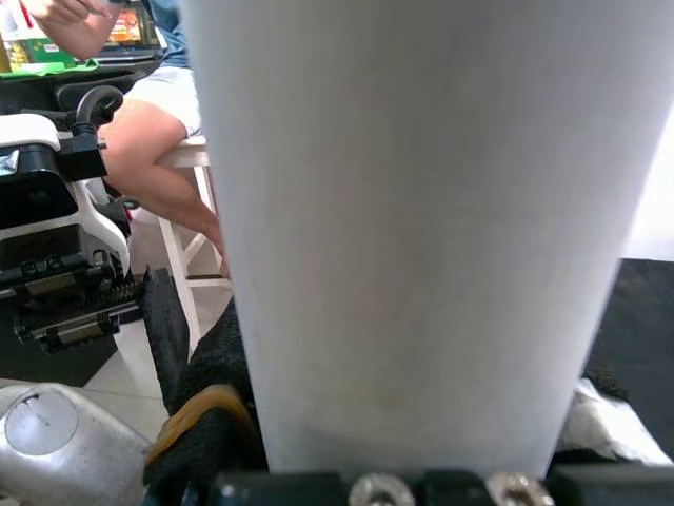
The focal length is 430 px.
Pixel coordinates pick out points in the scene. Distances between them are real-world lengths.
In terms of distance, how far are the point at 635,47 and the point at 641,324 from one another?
0.338 meters

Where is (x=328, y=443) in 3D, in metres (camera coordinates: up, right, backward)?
(-0.028, -0.001, -0.063)

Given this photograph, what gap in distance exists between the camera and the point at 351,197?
46 millimetres

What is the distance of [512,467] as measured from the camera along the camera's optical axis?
0.211ft

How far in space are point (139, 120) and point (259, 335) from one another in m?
0.930

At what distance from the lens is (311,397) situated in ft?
0.199

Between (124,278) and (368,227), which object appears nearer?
(368,227)

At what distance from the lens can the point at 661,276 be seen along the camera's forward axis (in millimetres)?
362

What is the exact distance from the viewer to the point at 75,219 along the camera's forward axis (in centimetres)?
20.3

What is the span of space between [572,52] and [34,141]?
0.235m

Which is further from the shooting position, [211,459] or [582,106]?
[211,459]

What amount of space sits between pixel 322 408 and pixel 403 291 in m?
0.023

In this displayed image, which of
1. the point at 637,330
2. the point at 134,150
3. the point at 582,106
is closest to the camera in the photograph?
the point at 582,106

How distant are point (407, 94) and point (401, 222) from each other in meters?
0.013

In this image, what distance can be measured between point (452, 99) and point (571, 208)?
1.9 cm

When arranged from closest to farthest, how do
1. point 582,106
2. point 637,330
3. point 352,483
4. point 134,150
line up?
point 582,106, point 352,483, point 637,330, point 134,150

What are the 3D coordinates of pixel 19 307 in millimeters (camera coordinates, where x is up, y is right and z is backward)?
(-24, -139, -187)

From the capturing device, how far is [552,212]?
0.153 ft

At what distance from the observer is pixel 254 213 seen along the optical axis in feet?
0.172

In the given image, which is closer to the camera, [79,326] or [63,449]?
[79,326]

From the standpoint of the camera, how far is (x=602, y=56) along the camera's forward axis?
0.041 m

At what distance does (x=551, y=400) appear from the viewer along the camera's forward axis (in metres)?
0.062

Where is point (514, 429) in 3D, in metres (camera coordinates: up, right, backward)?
(-0.026, 0.026, -0.061)
